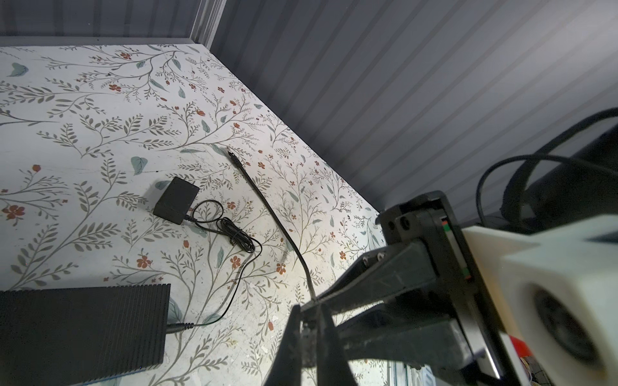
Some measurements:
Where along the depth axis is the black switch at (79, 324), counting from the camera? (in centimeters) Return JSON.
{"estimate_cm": 17.4}

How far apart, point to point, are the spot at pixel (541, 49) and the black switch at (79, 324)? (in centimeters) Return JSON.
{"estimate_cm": 80.3}

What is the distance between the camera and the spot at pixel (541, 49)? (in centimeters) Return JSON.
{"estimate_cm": 44.3}

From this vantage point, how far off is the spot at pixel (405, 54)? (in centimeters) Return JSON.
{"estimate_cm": 50.7}

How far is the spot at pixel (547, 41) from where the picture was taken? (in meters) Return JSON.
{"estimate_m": 0.435}

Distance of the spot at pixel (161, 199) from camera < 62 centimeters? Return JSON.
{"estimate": true}

